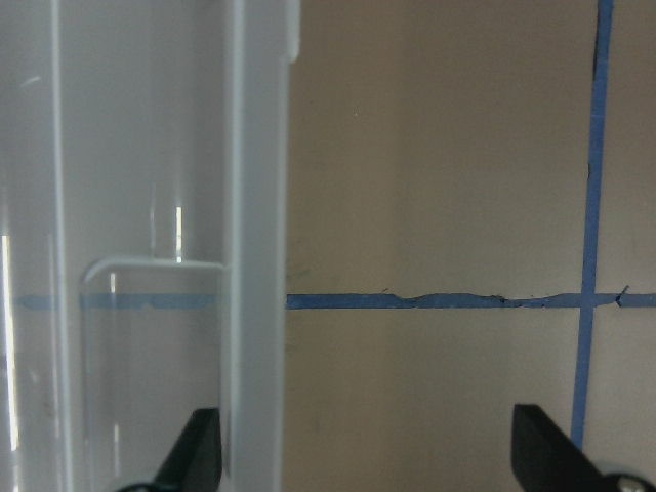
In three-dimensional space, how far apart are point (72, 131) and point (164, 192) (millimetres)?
~66 mm.
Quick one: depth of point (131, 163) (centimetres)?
~29.6 cm.
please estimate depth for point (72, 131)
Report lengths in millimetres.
~292 mm.
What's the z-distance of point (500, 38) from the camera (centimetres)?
~30.4 cm.
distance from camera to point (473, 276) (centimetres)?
~31.9 cm.
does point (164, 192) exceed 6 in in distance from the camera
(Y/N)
Y.
